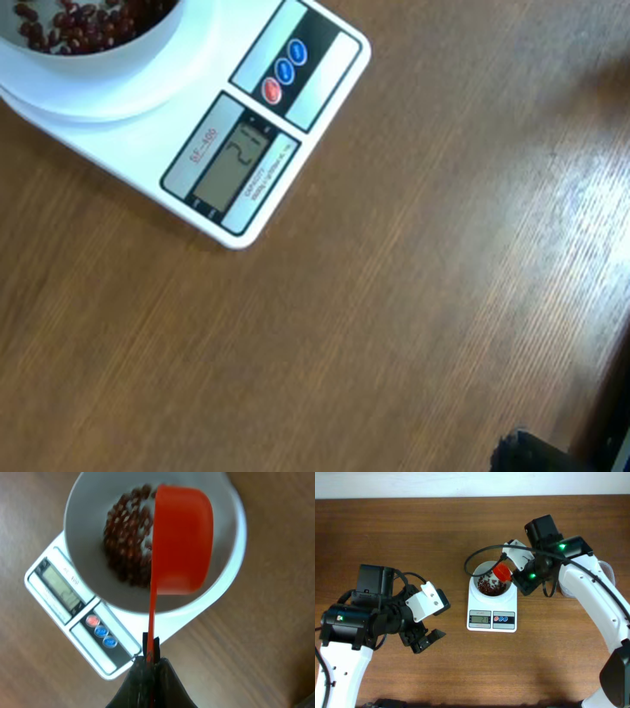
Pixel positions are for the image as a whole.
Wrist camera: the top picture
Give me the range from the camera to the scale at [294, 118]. Its depth is about 13.1 inches.
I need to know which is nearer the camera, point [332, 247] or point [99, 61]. Point [99, 61] sits closer.
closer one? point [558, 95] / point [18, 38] Point [18, 38], it seems.
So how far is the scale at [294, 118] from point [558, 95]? ~6.8 inches
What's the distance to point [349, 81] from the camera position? The camera is 13.5 inches from point [349, 81].
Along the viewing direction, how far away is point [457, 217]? Close to 13.9 inches.
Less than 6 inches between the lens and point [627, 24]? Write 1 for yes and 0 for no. 0
